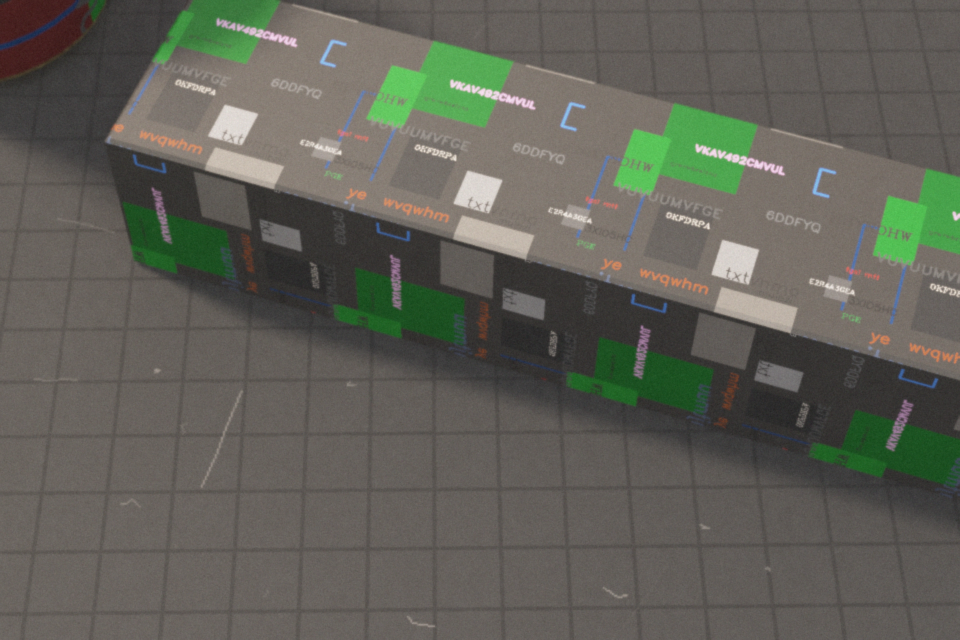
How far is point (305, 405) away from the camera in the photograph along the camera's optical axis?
365mm

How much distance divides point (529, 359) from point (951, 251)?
3.42 inches

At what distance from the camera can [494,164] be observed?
1.141 feet

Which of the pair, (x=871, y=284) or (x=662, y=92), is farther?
(x=662, y=92)

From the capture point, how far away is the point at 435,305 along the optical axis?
1.178 feet

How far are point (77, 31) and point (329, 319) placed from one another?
0.321 ft

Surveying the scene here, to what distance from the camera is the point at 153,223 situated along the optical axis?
0.369 metres

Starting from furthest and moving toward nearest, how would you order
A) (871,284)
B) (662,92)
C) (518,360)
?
(662,92) → (518,360) → (871,284)

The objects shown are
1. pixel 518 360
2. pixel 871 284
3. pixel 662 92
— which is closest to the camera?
pixel 871 284

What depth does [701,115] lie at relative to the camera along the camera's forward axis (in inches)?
14.00

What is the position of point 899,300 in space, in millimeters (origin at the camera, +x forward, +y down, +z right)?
(331, -4, 79)

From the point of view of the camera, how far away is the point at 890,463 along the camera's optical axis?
0.352m

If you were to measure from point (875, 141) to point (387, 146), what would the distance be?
124mm

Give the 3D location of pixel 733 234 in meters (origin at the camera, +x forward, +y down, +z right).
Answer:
(0.339, -0.016, 0.049)

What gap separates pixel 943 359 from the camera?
0.324 metres

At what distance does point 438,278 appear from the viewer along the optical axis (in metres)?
0.351

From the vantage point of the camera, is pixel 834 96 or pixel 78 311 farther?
pixel 834 96

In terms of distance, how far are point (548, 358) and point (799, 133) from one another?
0.091 m

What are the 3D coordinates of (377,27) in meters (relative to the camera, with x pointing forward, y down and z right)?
(0.367, -0.061, -0.021)

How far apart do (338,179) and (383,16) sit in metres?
0.094

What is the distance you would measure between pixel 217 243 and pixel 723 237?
105 mm

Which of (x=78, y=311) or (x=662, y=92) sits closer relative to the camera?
(x=78, y=311)

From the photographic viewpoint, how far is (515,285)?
13.54 inches
